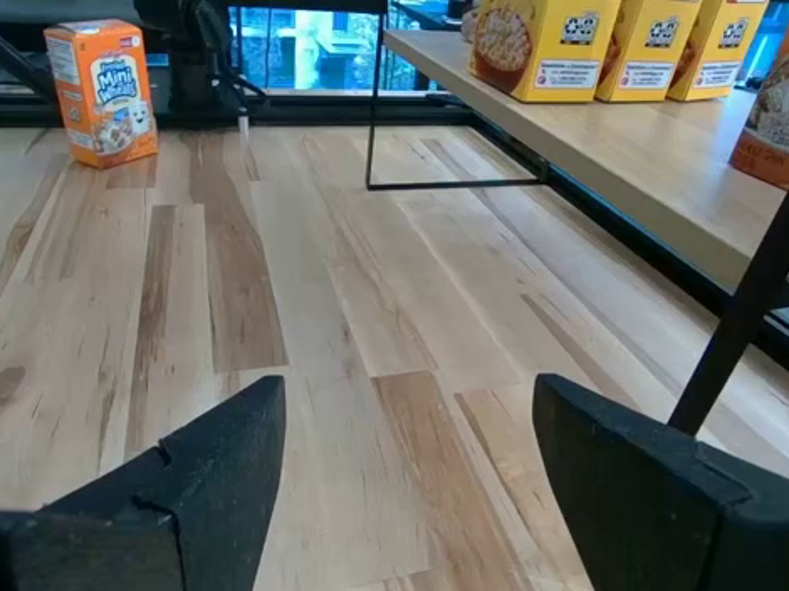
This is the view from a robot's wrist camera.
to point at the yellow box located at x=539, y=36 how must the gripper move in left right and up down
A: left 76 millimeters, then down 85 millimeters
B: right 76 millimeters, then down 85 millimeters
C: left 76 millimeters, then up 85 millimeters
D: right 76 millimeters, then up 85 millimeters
D: right 76 millimeters, then up 85 millimeters
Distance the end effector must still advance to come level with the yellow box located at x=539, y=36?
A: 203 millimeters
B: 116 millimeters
A: 203 millimeters
